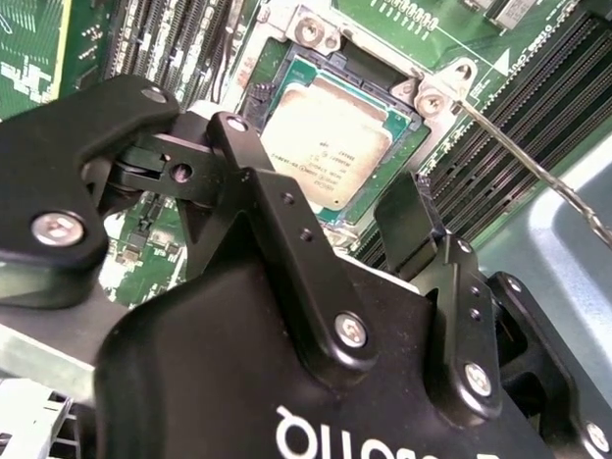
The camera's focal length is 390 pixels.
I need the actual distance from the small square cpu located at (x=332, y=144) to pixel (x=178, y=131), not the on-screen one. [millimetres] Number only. 56
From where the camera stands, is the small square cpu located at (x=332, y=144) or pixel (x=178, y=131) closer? pixel (x=178, y=131)
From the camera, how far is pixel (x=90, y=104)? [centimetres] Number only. 8.7
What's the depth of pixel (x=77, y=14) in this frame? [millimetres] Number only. 93
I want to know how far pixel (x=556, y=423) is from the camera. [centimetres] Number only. 8.9
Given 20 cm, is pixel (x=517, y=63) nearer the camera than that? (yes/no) yes
